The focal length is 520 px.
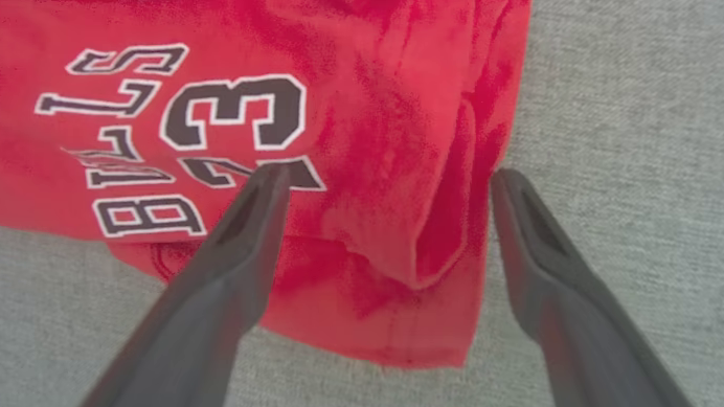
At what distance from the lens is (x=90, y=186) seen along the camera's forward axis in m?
0.13

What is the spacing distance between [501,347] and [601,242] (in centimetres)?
3.6

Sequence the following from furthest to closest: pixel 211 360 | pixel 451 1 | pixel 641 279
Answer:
1. pixel 641 279
2. pixel 451 1
3. pixel 211 360

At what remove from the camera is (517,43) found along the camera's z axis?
0.366ft

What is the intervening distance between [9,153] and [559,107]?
13.8 cm

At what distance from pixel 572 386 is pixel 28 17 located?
149 millimetres

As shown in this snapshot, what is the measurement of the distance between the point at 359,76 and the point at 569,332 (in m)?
0.06

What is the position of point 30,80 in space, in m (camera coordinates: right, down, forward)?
(-0.083, -0.031, 0.126)

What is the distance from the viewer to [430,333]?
12.6cm

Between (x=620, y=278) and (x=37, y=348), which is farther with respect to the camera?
(x=37, y=348)

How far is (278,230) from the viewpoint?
9.6 centimetres

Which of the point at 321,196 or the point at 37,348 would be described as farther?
the point at 37,348

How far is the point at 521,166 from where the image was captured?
12.5cm

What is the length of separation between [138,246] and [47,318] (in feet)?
0.18

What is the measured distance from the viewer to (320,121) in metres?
0.11

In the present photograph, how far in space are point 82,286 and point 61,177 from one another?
0.144ft

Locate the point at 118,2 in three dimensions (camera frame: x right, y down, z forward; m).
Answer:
(-0.062, -0.051, 0.127)

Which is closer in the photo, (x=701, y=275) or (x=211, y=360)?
(x=211, y=360)

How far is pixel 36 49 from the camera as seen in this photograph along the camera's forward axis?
0.423ft

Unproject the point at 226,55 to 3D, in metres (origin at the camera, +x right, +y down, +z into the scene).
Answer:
(-0.031, -0.034, 0.116)

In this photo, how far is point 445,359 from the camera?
0.13 metres

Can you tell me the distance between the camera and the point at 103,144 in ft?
0.39

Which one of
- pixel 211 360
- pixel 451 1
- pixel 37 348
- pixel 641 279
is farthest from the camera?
pixel 37 348
